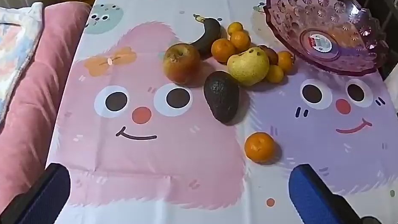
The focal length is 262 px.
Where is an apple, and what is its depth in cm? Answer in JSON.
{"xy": [181, 63], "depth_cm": 42.9}
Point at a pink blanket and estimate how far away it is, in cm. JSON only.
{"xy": [8, 102], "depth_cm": 65.0}
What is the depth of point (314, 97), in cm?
42.9
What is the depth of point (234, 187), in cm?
36.1
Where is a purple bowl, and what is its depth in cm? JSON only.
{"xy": [326, 29], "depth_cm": 51.7}
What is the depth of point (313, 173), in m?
0.10
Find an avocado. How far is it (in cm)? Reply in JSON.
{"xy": [221, 95], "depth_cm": 39.8}
